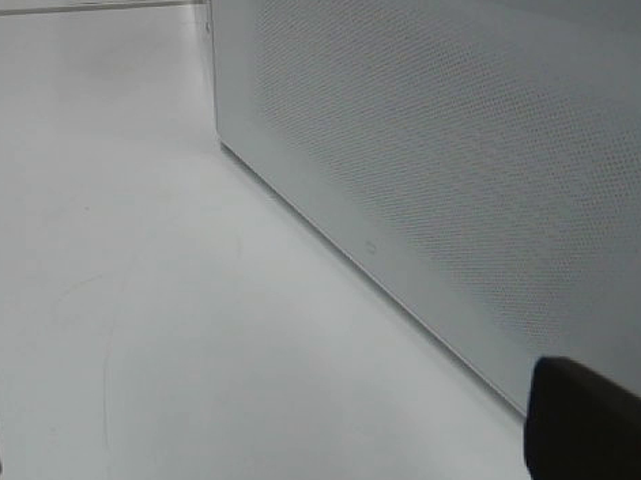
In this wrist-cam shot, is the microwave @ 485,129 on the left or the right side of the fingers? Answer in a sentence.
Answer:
Horizontally, the microwave @ 485,129 is offset from the gripper to the right.
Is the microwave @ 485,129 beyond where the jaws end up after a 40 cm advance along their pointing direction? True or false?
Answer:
false
